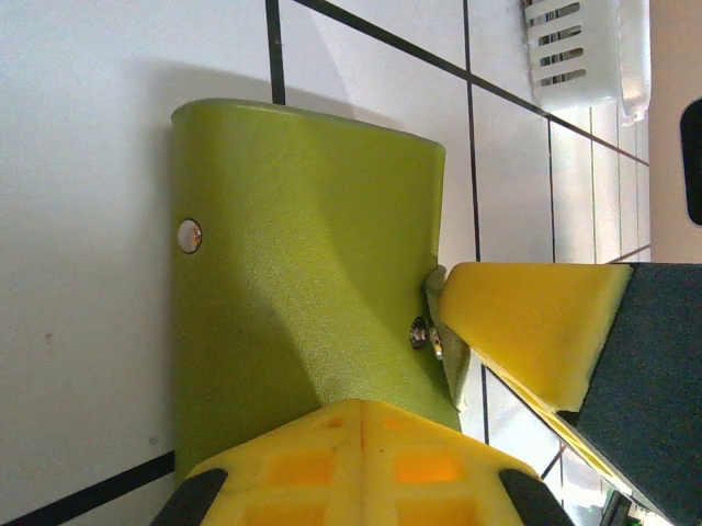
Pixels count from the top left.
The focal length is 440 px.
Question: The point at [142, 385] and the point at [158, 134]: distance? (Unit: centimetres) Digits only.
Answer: 4.7

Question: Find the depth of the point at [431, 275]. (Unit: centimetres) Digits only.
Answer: 11.8

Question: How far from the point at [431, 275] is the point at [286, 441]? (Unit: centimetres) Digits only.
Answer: 6.2

